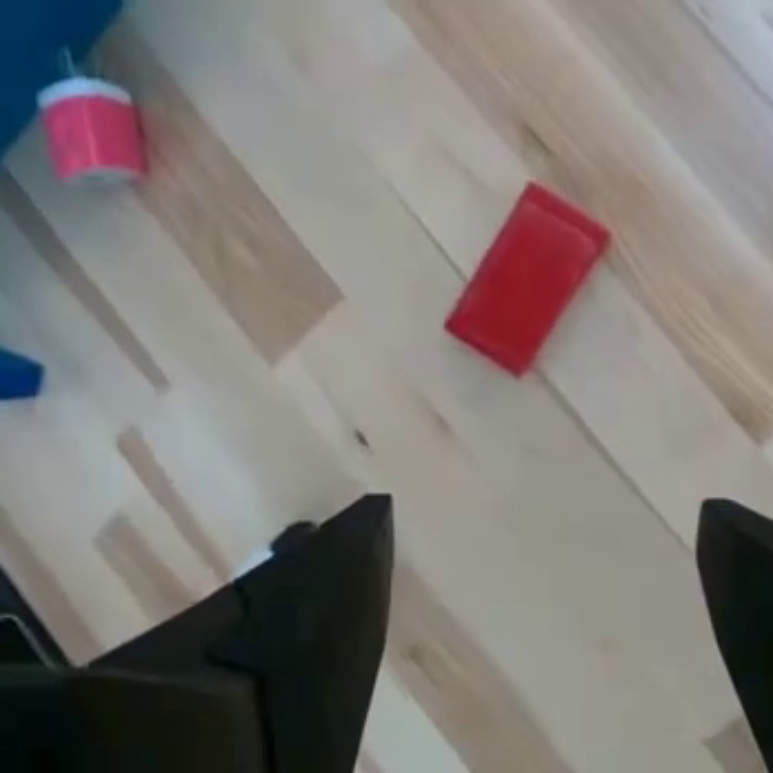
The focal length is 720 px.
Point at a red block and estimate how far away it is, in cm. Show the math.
Pixel: (527, 276)
Opposite edges: (480, 351), (572, 207)
Size in pixels = √((572 − 480)² + (351 − 207)²) = 171 px
True size ≈ 6.1 cm
Depth = focal length × true size ÷ size in pixels = 720 × 6.1 ÷ 171 = 25.7 cm
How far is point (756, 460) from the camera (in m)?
0.264
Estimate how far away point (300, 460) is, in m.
0.311
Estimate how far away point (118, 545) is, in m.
0.340
